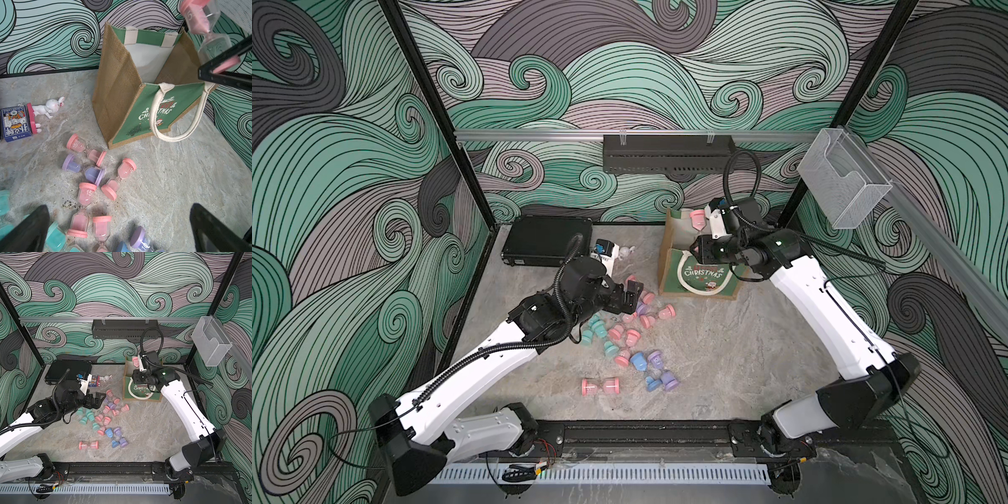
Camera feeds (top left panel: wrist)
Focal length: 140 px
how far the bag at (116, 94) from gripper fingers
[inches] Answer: 10.2 inches
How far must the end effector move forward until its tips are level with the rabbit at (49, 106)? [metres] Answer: 0.328 metres
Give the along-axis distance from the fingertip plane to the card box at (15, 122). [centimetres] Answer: 28.0 centimetres
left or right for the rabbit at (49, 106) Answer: left
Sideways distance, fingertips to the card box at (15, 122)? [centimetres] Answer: 27.5 centimetres to the left
